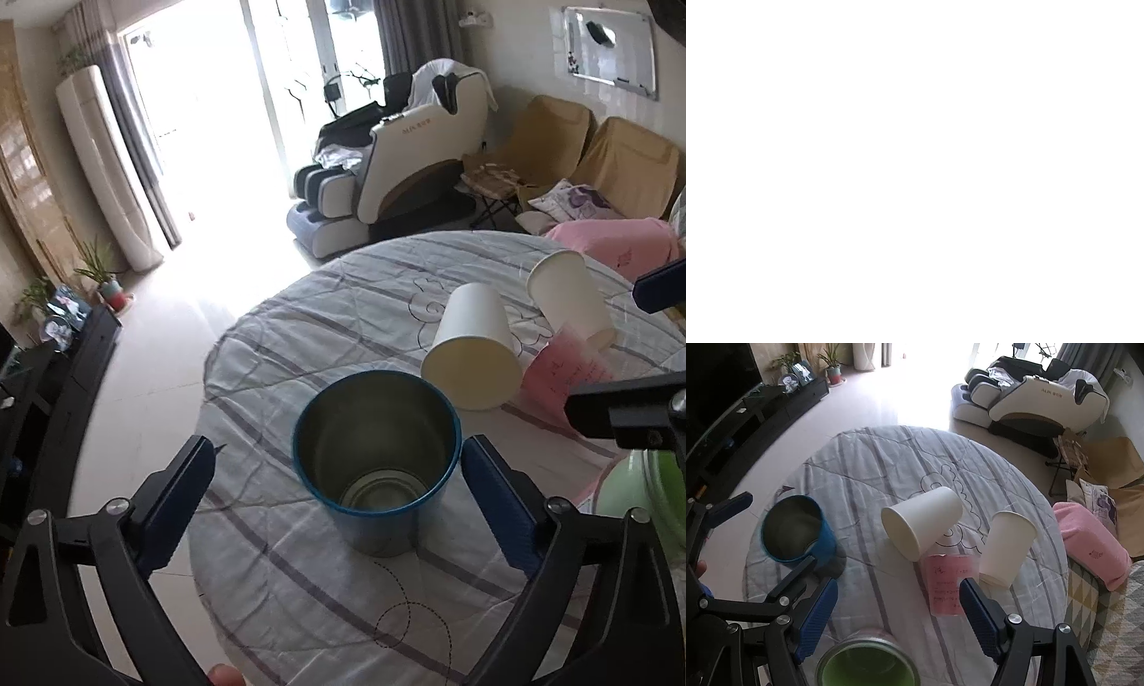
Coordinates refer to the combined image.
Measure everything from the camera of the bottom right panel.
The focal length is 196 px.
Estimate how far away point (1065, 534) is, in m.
0.54
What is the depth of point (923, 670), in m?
0.20
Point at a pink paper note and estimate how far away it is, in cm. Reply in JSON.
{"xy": [947, 582], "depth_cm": 19.3}
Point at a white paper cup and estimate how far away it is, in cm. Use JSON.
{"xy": [921, 521], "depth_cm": 20.4}
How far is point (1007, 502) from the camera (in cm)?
29.5
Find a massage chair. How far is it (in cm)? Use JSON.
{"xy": [1028, 400], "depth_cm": 91.8}
